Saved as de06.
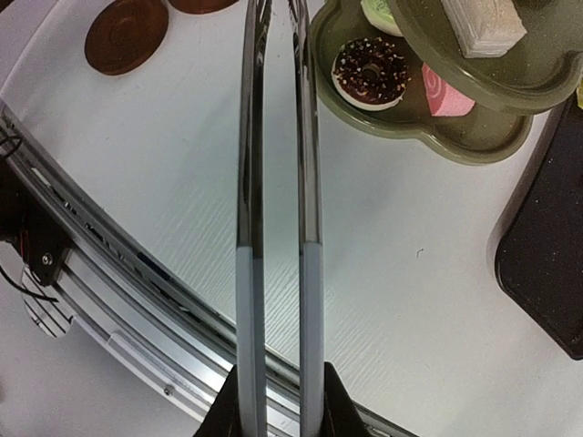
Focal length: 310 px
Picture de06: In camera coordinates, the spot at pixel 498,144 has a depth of twenty-six centimetres.
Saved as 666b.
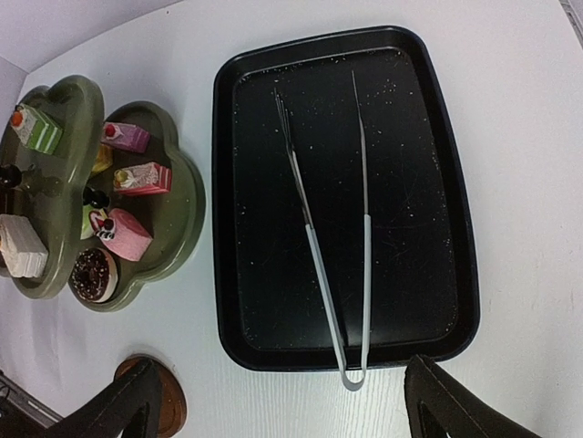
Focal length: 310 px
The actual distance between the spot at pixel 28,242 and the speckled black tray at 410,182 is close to thirty-six centimetres.
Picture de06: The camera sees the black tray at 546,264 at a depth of twenty-six centimetres.
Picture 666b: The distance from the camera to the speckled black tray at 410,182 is twenty-eight centimetres.
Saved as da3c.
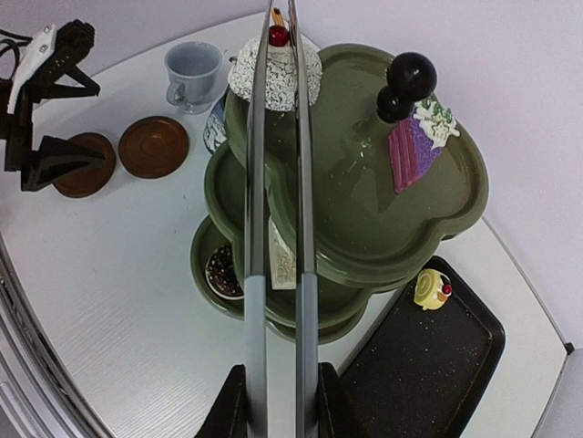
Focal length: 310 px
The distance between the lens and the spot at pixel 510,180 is forty-eight centimetres.
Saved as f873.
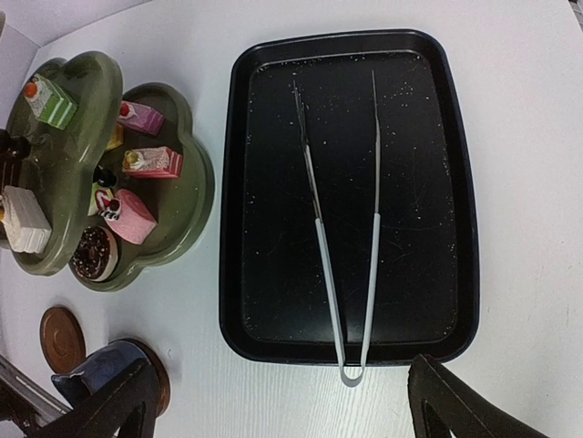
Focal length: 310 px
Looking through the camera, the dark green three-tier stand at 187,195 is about thirty-four centimetres away.
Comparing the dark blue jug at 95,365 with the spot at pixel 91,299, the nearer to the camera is the dark blue jug at 95,365.
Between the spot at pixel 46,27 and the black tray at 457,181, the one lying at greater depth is the spot at pixel 46,27.
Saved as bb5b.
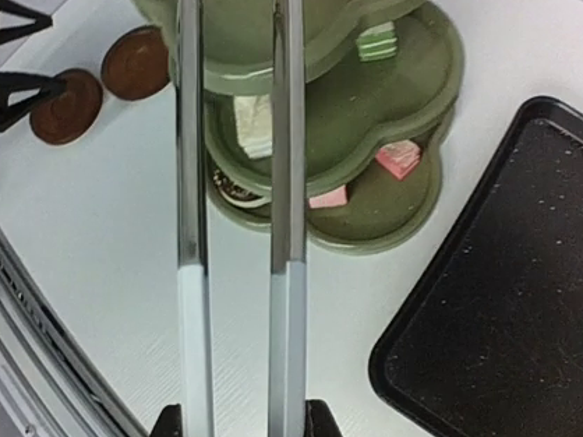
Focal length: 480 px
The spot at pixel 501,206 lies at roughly forty-four centimetres from the camera.
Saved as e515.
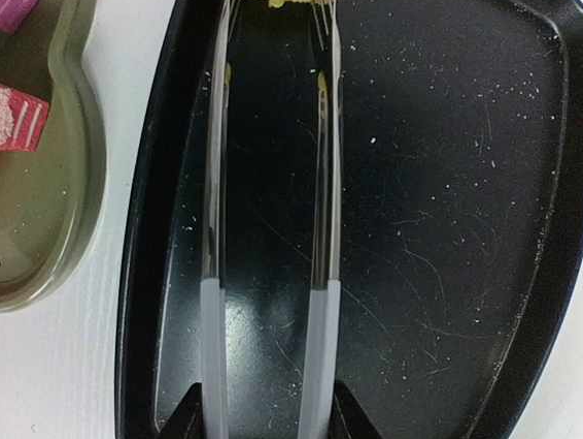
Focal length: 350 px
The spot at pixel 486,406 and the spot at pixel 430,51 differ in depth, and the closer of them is the spot at pixel 430,51.
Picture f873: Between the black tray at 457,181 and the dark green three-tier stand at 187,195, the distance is twenty-eight centimetres.
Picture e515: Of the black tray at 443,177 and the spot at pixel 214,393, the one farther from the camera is the black tray at 443,177.
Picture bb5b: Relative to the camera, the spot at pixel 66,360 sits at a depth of forty-six centimetres.
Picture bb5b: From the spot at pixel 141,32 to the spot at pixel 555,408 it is sixty-four centimetres.
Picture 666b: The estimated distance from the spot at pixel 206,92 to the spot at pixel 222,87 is four centimetres.
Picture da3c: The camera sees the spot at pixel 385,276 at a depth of eighteen centimetres.
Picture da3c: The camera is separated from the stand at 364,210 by nineteen centimetres.
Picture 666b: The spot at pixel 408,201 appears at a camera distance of twenty-eight centimetres.
